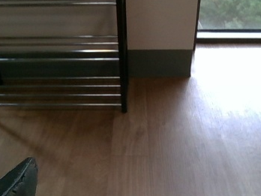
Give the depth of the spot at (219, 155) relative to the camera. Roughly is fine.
32 in.

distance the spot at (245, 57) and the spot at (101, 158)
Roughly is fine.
34 in.

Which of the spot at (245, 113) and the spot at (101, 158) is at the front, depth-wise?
The spot at (101, 158).

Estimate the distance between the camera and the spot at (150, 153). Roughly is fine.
32 in.

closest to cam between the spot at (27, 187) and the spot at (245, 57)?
The spot at (27, 187).

